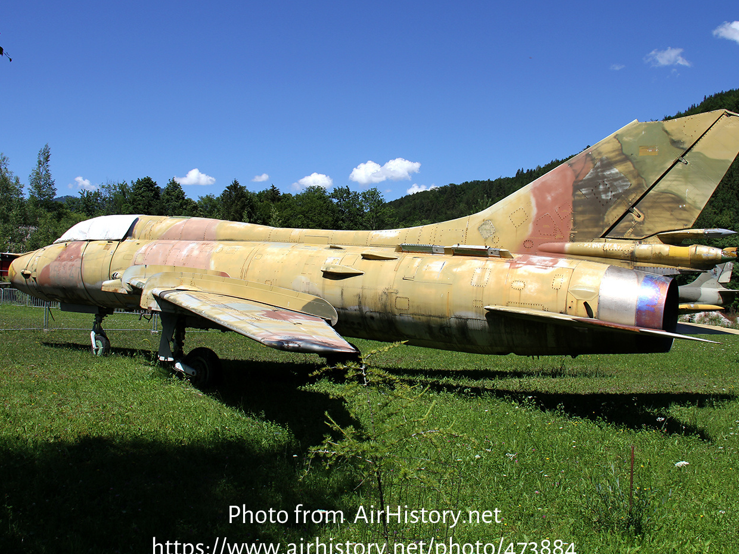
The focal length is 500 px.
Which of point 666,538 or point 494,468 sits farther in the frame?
point 494,468

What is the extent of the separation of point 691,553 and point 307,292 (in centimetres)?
761

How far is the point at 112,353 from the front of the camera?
13581 mm

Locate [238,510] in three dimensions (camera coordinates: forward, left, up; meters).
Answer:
(5.05, 1.31, -2.33)

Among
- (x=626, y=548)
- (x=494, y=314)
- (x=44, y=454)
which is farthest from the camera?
(x=494, y=314)

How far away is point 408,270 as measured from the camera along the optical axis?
9.90 m

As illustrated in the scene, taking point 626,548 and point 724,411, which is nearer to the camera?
point 626,548

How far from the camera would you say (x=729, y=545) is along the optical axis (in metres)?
4.62

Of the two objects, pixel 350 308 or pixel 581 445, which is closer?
pixel 581 445

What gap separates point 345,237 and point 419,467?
312 inches

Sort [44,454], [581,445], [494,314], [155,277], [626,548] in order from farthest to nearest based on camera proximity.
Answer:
[155,277] > [494,314] > [581,445] > [44,454] > [626,548]

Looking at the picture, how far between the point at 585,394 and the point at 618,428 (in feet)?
9.35

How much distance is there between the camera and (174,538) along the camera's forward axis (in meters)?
4.52

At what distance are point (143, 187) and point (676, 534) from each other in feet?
250

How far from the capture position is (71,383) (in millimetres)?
9664

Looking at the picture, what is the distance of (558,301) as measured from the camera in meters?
8.49

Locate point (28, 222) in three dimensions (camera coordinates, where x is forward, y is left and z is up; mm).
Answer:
(58412, 39759, 6364)

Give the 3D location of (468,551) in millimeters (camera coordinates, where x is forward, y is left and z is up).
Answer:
(4461, -869, -2406)

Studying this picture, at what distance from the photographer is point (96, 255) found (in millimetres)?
12849

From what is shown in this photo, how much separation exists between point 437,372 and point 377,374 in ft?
30.9

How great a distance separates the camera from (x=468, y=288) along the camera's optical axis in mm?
9210

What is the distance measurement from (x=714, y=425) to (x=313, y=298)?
743cm

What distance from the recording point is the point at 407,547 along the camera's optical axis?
4.43 m
